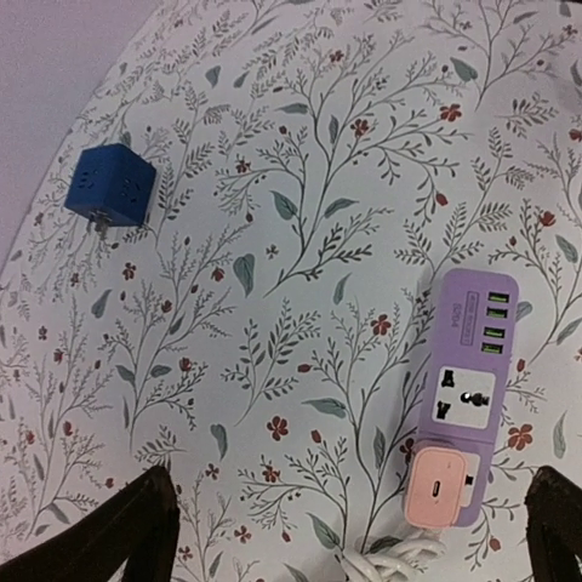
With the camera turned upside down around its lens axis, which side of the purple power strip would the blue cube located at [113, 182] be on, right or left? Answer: Right
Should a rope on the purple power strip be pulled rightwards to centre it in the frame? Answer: No
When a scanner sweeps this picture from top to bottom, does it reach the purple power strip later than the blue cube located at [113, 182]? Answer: Yes
